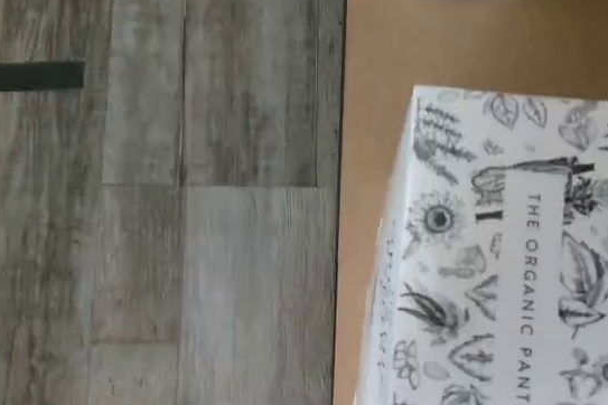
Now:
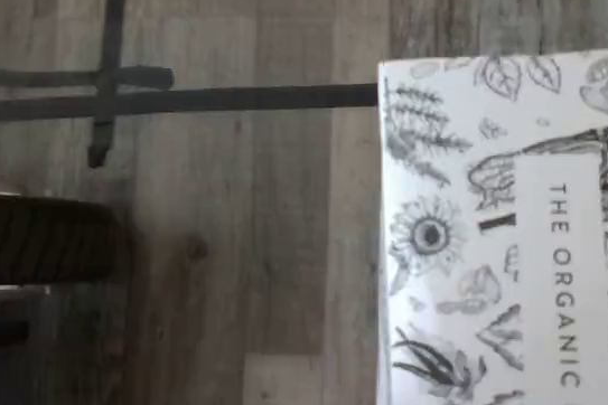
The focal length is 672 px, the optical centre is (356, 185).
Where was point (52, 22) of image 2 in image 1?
out of view
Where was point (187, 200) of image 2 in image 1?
out of view
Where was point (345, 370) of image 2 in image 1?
out of view
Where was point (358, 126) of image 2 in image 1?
out of view
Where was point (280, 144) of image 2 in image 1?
out of view
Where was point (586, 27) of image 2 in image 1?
[237, 7]
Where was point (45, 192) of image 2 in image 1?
out of view
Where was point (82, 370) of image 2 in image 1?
out of view
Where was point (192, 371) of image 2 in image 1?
out of view
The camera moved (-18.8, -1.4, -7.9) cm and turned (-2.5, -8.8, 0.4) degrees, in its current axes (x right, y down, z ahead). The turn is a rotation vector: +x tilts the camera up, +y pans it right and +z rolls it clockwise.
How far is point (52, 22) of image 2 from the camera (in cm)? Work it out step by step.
Match in image 1: out of view, so can't triangulate
Depth ≈ 59.6 cm
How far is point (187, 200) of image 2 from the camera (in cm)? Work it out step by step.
Match in image 1: out of view, so can't triangulate
Depth ≈ 56.1 cm
